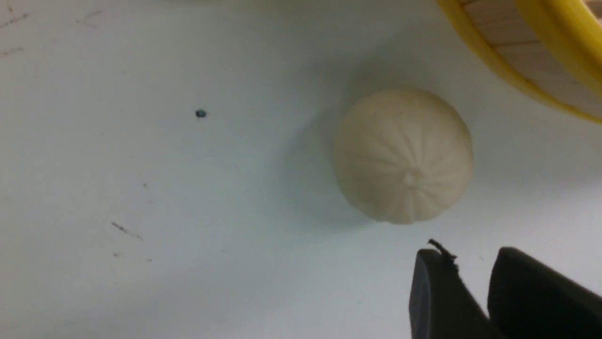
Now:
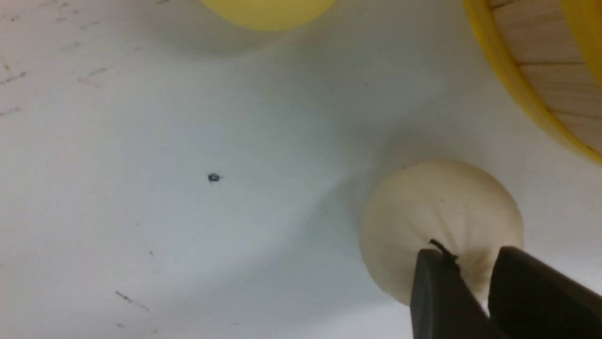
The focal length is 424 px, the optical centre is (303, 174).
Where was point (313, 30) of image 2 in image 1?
out of view
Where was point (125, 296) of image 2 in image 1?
[120, 225]
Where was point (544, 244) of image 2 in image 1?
[492, 171]
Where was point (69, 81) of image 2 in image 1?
[67, 23]
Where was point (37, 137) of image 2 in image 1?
[38, 76]
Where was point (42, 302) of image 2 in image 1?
[41, 233]
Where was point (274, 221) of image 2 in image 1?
[255, 153]
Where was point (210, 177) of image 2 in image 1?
[198, 113]
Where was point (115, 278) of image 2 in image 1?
[110, 209]
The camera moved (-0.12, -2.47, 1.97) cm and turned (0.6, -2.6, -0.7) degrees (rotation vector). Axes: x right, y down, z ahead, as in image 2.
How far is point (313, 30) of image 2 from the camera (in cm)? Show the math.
Same point in image 1: out of view, so can't triangulate
Depth by eye ≈ 14.3 cm
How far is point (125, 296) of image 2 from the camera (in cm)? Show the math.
Same point in image 1: (120, 225)
Lens distortion: small
With the camera's turn undone = (120, 225) rotated by (-0.6, 2.6, 0.7) degrees = (142, 226)
Parallax in y = 226 - 296 = -70 px
Pixels from centre = 226 - 174 = 52 px
Depth = (focal length · move down - pixels from centre · move ahead) / parallax = (424 · (-2.47) - 52 · 1.97) / (-70) = (-1047.28 - 102.44) / (-70) = -1149.72 / (-70) = 16.4 cm
